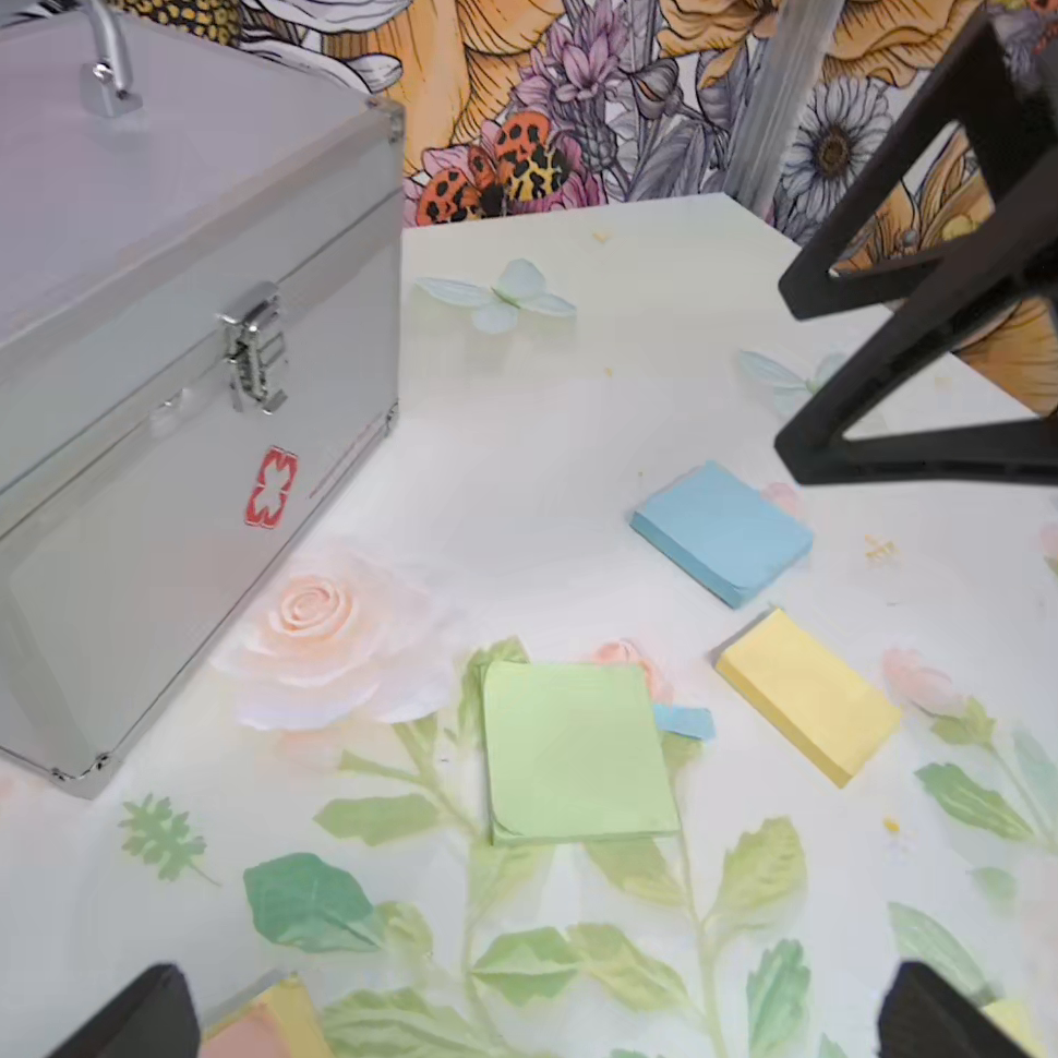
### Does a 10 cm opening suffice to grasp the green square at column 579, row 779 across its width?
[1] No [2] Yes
[2] Yes

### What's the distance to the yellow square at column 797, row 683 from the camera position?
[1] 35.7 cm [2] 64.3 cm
[1] 35.7 cm

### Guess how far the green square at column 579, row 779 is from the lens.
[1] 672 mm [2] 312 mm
[2] 312 mm

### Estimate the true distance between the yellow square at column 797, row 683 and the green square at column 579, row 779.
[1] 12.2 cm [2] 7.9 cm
[1] 12.2 cm

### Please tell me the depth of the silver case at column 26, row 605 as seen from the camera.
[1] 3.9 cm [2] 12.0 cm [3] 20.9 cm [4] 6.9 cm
[3] 20.9 cm

